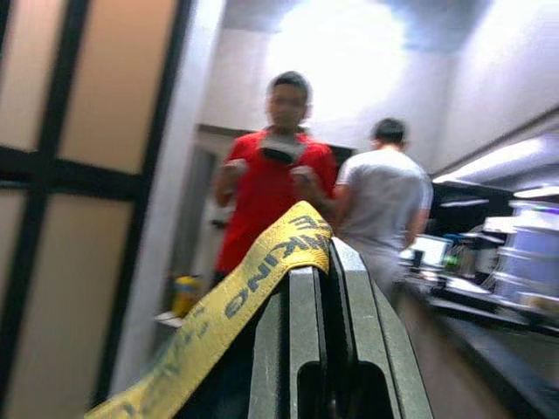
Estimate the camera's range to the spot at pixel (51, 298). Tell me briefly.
Depth: 903 millimeters.
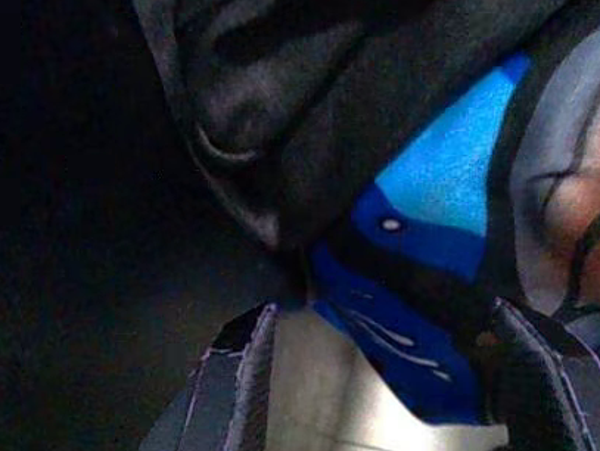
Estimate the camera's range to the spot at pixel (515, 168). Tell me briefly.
Depth: 129 millimeters.
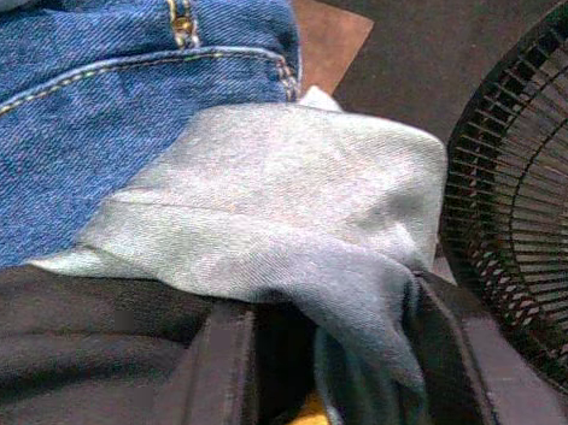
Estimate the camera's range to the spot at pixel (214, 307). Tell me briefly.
Depth: 96 millimeters.
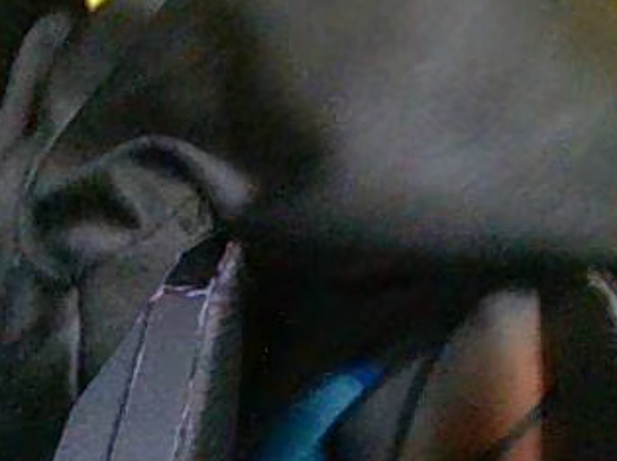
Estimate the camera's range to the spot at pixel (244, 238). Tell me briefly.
Depth: 99 millimeters.
